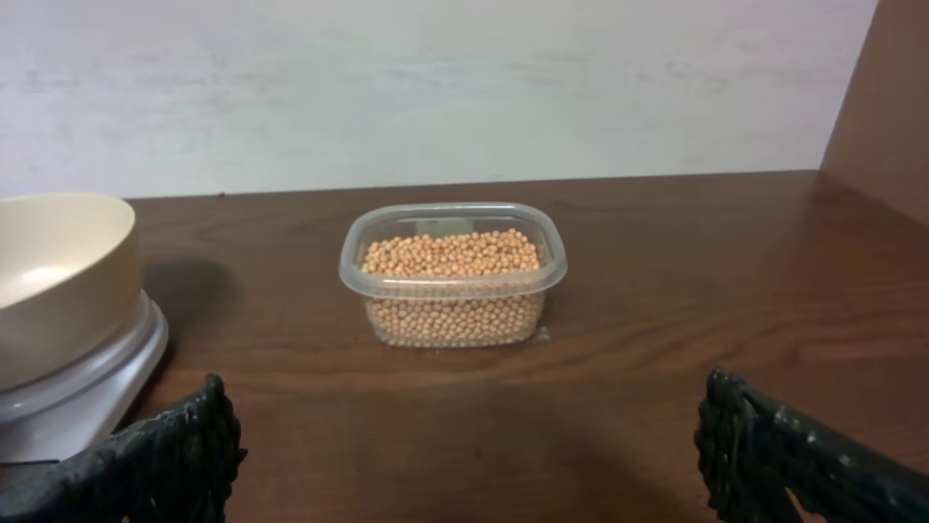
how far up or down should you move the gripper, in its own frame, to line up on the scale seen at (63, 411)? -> It's 126 mm down.
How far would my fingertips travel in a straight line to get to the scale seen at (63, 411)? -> Around 302 mm to the scale.
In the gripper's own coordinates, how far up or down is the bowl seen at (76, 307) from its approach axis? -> Move the gripper 63 mm down.
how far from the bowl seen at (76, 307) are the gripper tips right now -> Close to 275 mm.
